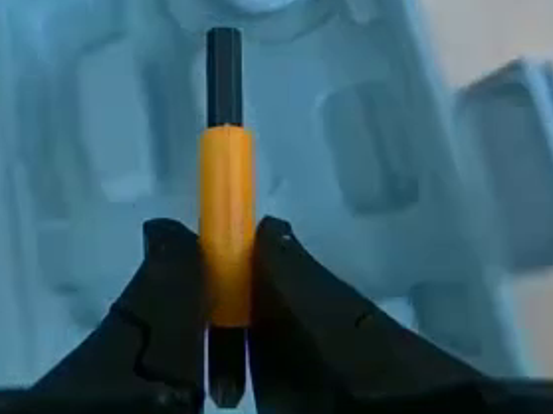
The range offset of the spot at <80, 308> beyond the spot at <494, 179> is 2.4 centimeters.
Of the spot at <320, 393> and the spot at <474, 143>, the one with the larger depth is the spot at <474, 143>.
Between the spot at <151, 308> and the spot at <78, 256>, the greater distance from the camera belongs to the spot at <78, 256>.
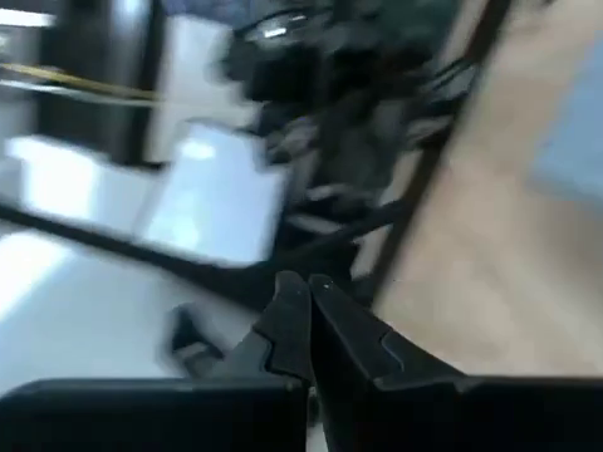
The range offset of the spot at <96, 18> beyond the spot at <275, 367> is 272.3 centimeters.
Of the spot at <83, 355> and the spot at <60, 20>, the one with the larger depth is the spot at <60, 20>.
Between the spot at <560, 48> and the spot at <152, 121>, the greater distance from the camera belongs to the spot at <152, 121>.
